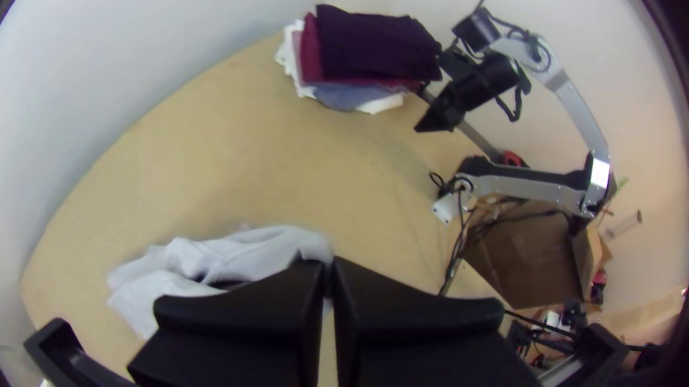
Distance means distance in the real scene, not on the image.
the spot at x=434, y=249 → the spot at x=127, y=310 length: 60.4 cm
depth of the spot at x=168, y=209: 39.3 cm
distance from camera to the spot at x=225, y=142: 47.0 cm
the spot at x=434, y=249 depth from viewpoint: 47.6 cm
